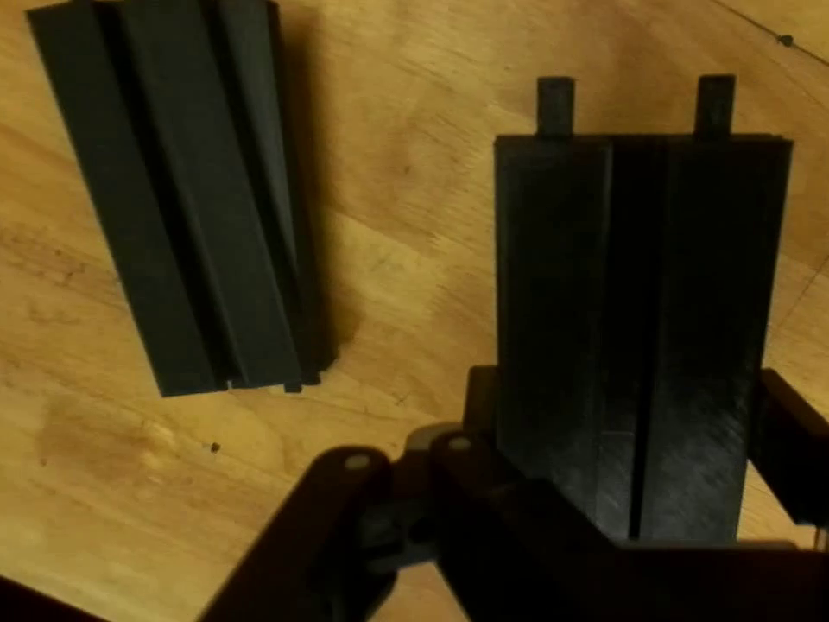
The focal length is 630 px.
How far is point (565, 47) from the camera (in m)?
0.270
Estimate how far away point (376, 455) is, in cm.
11.5
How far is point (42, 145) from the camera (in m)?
0.298
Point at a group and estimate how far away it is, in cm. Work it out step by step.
Location: (193, 189)
Endpoints: (94, 208), (292, 177)
Size in the image = √((292 − 94)² + (208 − 177)²) = 200 px
Actual size ≈ 7.5 cm
Distance from the camera = focal length × actual size / size in the image = 630 × 7.5 / 200 = 23.6 cm
